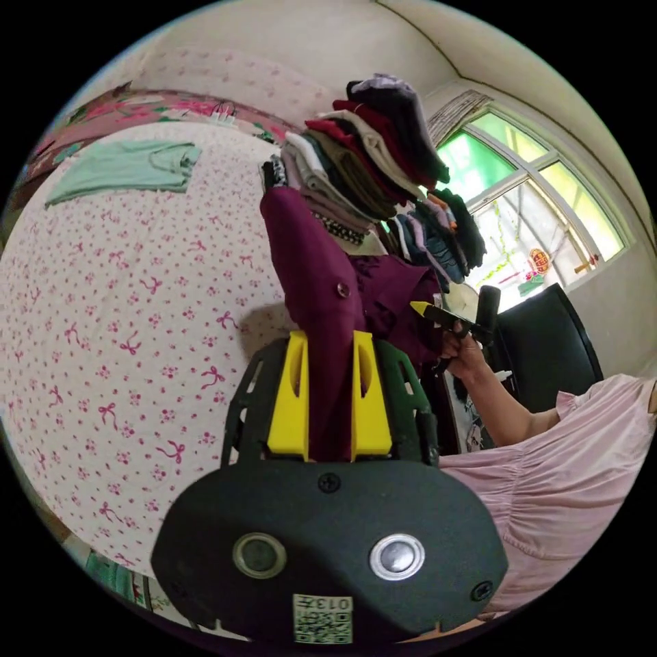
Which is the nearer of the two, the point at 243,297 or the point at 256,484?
the point at 256,484

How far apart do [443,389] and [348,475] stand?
0.66 meters

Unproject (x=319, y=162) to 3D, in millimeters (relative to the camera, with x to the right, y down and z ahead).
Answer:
(-26, -375, 327)

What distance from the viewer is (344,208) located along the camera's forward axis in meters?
0.46

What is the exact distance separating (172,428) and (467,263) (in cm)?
99.9

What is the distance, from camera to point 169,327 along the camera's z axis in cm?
18.1

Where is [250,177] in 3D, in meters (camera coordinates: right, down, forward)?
(-0.211, -0.407, 0.384)

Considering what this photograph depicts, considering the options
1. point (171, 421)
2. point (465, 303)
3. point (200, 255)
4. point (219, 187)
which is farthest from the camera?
point (465, 303)

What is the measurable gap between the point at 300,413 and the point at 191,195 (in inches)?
16.88

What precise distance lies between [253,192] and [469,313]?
1.10 metres

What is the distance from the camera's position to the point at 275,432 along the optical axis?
0.07 m

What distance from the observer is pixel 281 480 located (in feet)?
0.15

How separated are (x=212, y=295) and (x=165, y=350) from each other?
9.7 cm

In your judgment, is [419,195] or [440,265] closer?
[419,195]

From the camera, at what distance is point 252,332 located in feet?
0.83

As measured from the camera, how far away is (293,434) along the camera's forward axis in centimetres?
6.4

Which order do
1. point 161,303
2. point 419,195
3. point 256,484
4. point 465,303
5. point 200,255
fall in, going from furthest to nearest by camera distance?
1. point 465,303
2. point 419,195
3. point 200,255
4. point 161,303
5. point 256,484

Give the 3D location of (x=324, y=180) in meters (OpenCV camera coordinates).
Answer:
(-0.015, -0.337, 0.350)

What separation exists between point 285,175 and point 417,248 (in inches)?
20.50

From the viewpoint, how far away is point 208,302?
0.741ft

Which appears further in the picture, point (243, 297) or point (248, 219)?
point (248, 219)

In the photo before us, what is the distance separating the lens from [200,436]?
0.531 ft

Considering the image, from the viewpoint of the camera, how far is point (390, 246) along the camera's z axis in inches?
29.81
